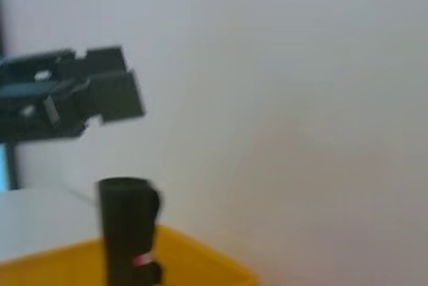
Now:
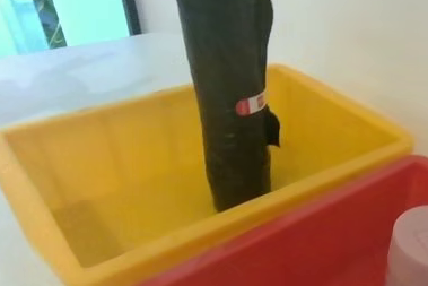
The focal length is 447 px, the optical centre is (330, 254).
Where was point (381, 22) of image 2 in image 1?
[233, 200]
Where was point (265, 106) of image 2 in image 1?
[153, 259]
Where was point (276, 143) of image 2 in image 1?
[160, 283]
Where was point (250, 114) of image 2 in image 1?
[142, 265]
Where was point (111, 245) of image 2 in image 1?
out of view
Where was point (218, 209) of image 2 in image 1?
out of view
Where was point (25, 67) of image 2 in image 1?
out of view
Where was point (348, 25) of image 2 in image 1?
[210, 200]
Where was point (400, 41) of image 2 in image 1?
[246, 213]
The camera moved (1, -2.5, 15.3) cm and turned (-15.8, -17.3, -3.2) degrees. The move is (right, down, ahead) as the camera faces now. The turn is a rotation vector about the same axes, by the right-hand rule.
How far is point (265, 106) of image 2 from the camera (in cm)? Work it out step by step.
In image 1: (153, 259)
Lens distortion: small
Without the rotation = (153, 259) rotated by (15.8, 17.3, 3.2) degrees = (297, 130)
Shift in x = 297 - 265 = 32 px
Pixels from centre = 297 - 330 = -33 px
Depth = (focal length · move right - pixels from centre · move ahead) / shift = (447 · 1 - (-33) · 15.3) / 32 = (447 - (-504.9)) / 32 = 951.9 / 32 = 29.7 cm
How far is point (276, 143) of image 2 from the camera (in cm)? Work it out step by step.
In image 1: (160, 283)
Lens distortion: small
Without the rotation = (160, 283) rotated by (15.8, 17.3, 3.2) degrees = (303, 154)
Shift in x = 303 - 276 = 27 px
Pixels from centre = 303 - 330 = -27 px
Depth = (focal length · move right - pixels from centre · move ahead) / shift = (447 · 1 - (-27) · 15.3) / 27 = (447 - (-413.1)) / 27 = 860.1 / 27 = 31.9 cm
